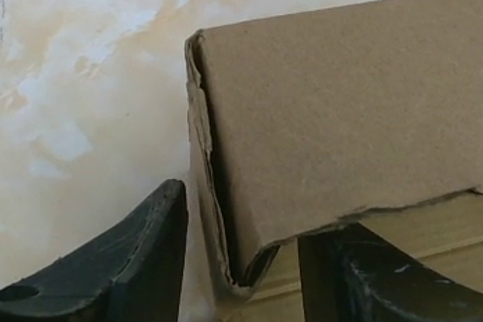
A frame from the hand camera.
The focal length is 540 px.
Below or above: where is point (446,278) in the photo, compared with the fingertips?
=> below
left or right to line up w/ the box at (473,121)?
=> right
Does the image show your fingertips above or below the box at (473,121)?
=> below
